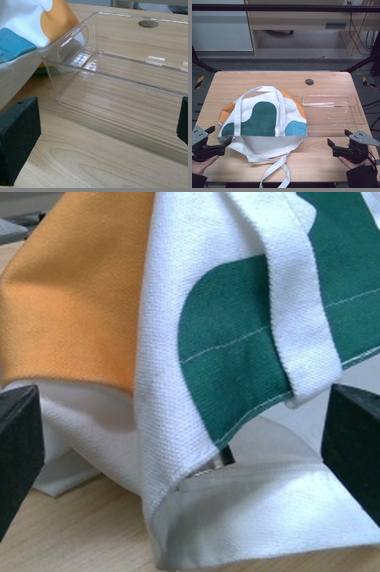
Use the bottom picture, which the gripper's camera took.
The spot at <178, 355> sits 8.9 centimeters from the camera.
The spot at <322, 370> lies at roughly 9.8 centimeters from the camera.
The estimated distance from the spot at <322, 370> to the bag at pixel <223, 389> is 2.8 centimeters.
The spot at <167, 295> appears at a camera distance of 9.2 centimeters.
Along the camera's viewing axis, the spot at <62, 384> is 13.5 centimeters out.
The distance from the camera to the bag at pixel <223, 389> is 9.2 centimeters.
